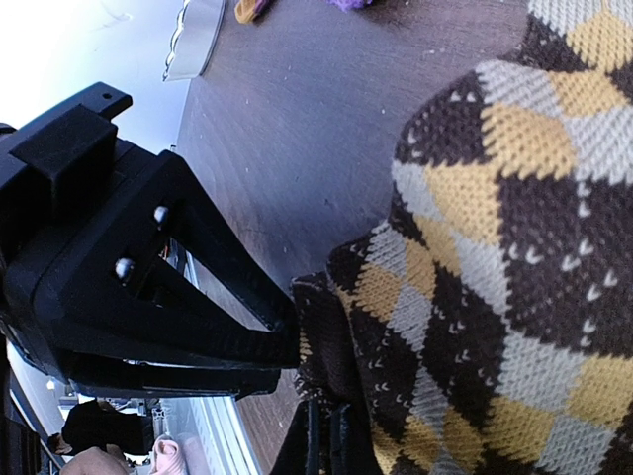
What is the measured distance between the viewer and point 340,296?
0.089 meters

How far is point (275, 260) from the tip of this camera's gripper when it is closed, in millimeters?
76

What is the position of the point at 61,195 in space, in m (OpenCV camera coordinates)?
(-0.065, -0.010, 0.066)

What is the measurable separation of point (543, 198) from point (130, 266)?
0.306 feet

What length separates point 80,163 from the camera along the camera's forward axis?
0.228ft

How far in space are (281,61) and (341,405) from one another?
0.512 ft

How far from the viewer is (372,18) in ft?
0.318

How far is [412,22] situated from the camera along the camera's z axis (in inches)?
3.23

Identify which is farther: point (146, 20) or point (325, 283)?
point (146, 20)

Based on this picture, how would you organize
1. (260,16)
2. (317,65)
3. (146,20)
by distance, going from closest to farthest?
(317,65) < (260,16) < (146,20)

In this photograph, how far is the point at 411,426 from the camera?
0.068 meters

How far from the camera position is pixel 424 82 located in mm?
80

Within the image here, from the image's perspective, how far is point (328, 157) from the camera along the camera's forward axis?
0.383ft

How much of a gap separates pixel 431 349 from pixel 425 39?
79 mm

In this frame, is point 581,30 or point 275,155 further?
point 275,155

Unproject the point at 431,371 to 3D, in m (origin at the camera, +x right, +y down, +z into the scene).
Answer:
(0.024, 0.029, 0.066)

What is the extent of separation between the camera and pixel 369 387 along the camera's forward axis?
0.079m

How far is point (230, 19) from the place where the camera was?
0.873 ft

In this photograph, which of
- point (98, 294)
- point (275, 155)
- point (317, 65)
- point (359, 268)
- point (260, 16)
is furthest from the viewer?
point (260, 16)

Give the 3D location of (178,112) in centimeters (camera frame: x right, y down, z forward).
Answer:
(-25.4, -21.8, 53.3)

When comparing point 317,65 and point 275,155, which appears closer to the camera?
point 317,65

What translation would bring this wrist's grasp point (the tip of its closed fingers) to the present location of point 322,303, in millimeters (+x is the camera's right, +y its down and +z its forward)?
(-1, -36, 0)

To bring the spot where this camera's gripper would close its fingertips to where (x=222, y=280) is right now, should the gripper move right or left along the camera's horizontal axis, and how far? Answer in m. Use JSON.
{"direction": "left", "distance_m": 0.035}

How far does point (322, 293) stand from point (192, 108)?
383 millimetres

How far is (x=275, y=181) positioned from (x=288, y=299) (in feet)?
0.213

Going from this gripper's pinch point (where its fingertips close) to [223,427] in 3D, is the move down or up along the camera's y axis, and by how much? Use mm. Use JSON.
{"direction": "down", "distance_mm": 95}
